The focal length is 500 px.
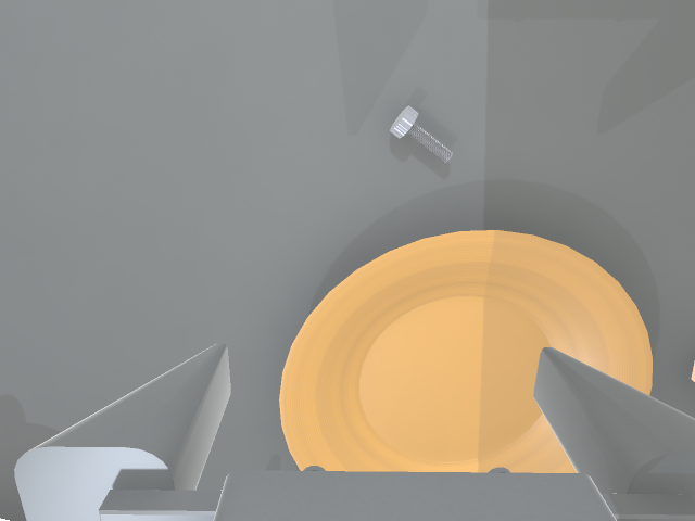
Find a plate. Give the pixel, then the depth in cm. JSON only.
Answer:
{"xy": [453, 356], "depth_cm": 23.7}

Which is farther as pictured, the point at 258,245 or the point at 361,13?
the point at 258,245

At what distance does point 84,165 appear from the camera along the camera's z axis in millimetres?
204

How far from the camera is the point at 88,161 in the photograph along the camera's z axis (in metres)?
0.203

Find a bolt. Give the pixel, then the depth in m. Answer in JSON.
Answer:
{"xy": [418, 132], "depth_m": 0.195}

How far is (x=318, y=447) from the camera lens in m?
0.240

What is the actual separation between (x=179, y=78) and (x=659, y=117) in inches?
7.56

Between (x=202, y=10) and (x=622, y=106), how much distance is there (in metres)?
0.168

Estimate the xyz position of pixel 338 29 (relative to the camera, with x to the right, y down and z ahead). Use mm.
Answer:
(-3, -87, 188)

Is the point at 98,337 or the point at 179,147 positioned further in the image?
the point at 98,337

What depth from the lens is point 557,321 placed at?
0.228m

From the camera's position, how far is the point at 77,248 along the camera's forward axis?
217 mm

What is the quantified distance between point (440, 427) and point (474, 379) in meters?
0.032

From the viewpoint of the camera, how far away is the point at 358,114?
19.9cm

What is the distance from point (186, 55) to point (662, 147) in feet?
0.640

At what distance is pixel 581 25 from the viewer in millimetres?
189

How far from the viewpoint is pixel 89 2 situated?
18.2 cm

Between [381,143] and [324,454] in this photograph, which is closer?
[381,143]

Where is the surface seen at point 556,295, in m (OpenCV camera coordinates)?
(0.091, 0.015, 0.218)
